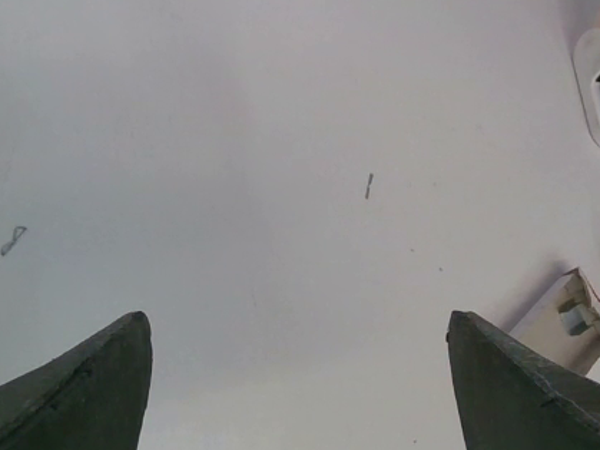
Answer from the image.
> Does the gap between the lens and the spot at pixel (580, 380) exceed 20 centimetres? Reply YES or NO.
NO
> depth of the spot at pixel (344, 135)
28.0 centimetres
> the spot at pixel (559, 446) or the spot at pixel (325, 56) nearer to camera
The spot at pixel (559, 446)
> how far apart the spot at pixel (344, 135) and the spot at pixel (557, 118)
13.1 centimetres
